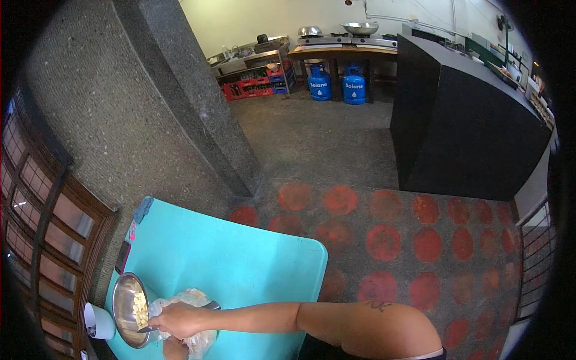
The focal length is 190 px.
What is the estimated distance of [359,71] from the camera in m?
1.780

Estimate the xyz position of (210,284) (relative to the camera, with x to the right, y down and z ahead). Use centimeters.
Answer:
(-20.5, 28.5, 44.8)

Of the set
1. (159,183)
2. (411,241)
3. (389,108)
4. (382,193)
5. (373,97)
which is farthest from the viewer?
(373,97)

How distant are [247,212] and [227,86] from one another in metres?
2.548

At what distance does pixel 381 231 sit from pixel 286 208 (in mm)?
699

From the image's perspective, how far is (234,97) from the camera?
3012 millimetres

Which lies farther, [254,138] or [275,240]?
[254,138]

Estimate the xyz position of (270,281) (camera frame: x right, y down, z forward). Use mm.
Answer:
(-29, 243, 419)

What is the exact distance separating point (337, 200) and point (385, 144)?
0.889 m

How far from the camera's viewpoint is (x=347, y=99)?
6.652 ft

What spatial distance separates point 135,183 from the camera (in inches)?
27.87

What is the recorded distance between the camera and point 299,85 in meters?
2.462

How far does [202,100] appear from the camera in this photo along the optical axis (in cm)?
85.0

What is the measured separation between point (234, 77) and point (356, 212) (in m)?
2.837

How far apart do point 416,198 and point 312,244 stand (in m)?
1.167

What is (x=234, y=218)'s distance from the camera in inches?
56.05

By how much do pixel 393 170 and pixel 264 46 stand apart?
2.396m

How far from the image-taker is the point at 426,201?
1.082 m

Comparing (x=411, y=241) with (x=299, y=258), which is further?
(x=411, y=241)

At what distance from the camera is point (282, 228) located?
4.107 feet

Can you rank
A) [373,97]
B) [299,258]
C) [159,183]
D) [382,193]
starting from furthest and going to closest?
[373,97]
[382,193]
[159,183]
[299,258]

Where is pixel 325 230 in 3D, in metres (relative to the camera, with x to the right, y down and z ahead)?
(0.288, 0.298, 1.174)

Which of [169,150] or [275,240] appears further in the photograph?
[169,150]
